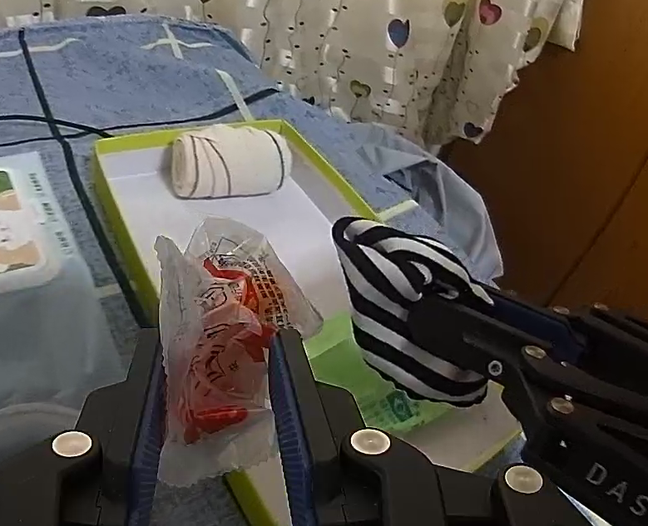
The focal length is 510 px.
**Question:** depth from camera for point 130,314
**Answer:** Approx. 10 inches.

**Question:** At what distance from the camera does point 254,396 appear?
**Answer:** Approx. 5 inches.

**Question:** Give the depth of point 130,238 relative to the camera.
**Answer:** Approx. 10 inches.

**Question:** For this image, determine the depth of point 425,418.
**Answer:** Approx. 10 inches.

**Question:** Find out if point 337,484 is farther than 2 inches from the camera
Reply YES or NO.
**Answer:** YES.

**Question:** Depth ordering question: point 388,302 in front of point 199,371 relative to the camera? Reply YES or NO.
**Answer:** NO.

